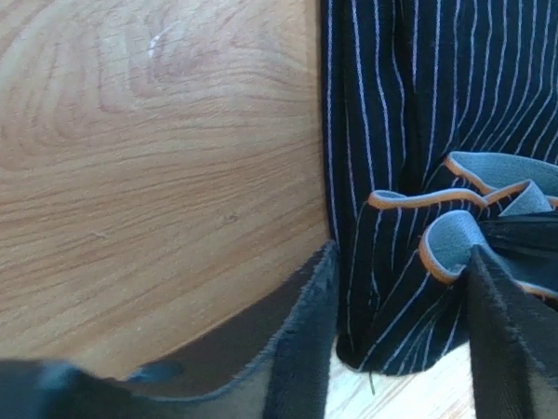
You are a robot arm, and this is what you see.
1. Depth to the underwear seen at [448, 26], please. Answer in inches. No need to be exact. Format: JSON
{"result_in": 6}
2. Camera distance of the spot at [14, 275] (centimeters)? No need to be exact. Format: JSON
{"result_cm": 12}
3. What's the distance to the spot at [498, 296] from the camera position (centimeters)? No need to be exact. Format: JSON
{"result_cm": 10}
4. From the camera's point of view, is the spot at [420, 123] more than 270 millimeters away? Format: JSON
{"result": false}
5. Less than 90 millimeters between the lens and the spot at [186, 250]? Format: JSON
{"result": false}
